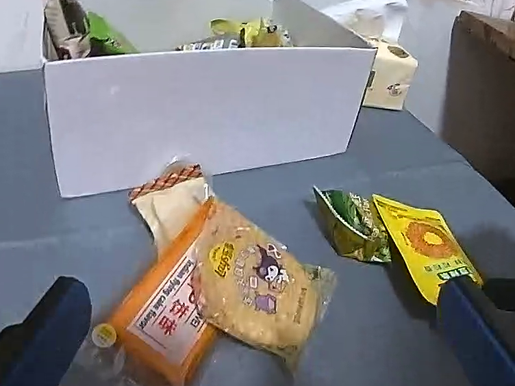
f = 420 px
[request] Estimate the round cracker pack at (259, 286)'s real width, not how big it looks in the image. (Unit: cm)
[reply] 8.8 centimeters
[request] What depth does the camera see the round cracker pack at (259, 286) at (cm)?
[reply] 24.2 centimeters
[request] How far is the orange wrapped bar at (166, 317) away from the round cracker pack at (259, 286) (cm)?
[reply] 5.8 centimeters
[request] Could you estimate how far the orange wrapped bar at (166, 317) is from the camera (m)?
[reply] 0.224 meters
